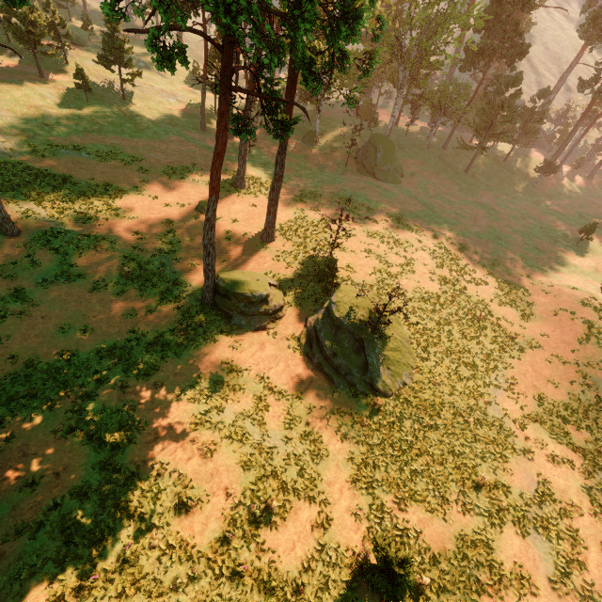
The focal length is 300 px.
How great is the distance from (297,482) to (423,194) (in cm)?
4323

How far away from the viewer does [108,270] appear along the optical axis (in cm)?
2036

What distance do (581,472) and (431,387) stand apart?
8.44 m

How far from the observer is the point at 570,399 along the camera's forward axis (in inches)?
794

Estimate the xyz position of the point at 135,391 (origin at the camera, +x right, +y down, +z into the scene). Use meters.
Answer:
(-8.45, 4.65, 15.41)

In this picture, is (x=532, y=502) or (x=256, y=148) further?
(x=256, y=148)

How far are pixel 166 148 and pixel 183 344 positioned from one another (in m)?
27.9

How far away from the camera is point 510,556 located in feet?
43.6

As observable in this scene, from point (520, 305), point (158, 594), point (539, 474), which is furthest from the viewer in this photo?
point (520, 305)

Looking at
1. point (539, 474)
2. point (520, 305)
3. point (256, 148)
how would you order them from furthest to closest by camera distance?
point (256, 148) > point (520, 305) > point (539, 474)

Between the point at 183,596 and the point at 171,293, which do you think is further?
the point at 171,293

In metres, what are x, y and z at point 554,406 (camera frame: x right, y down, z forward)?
(16.51, 6.89, 19.61)

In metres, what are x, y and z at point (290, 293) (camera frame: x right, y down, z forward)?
(-0.84, -0.62, 23.34)

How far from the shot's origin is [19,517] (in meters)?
10.6

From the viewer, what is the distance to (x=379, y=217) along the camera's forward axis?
35469 mm

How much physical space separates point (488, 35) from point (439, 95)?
8.18 m

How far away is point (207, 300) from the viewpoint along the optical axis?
20.7 metres

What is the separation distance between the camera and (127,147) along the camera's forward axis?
32.6m

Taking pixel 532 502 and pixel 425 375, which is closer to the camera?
pixel 532 502

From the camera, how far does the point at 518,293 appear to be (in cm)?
2928

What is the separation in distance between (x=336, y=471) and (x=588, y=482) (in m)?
13.7

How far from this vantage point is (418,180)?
47469 mm

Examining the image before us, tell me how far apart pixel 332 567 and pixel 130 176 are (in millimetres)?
33852
